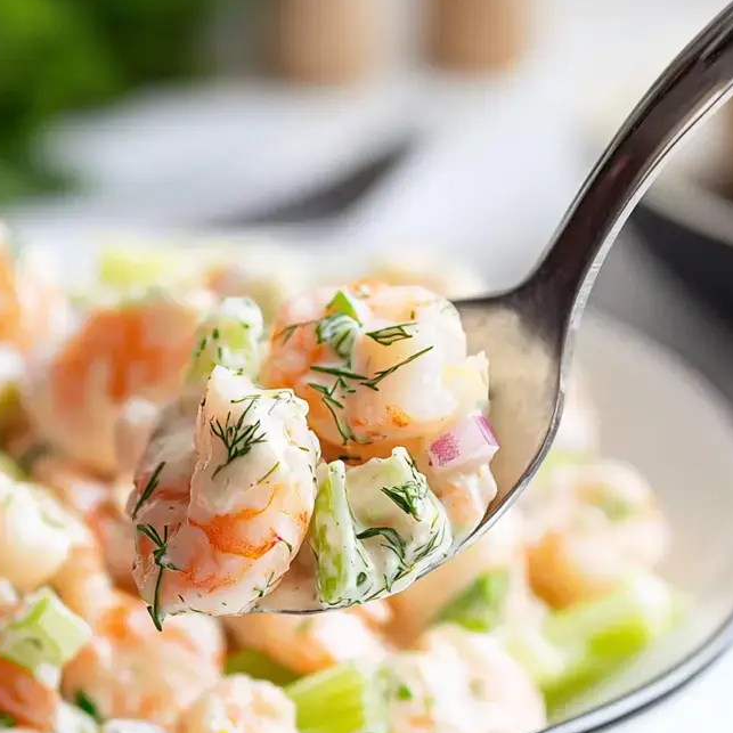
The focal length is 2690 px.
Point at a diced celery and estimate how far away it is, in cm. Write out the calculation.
Position in the image: (339, 544)
Edge pixels: (327, 466), (347, 604)
Size in the image = sqrt((347 - 327)**2 + (604 - 466)**2) = 139 px
Physical size ~ 1.9 cm
Distance = focal length * physical size / size in the image = 2690 * 1.9 / 139 = 36.8 cm
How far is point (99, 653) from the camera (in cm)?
41.2
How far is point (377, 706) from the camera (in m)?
0.40
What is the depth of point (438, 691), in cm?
40.5
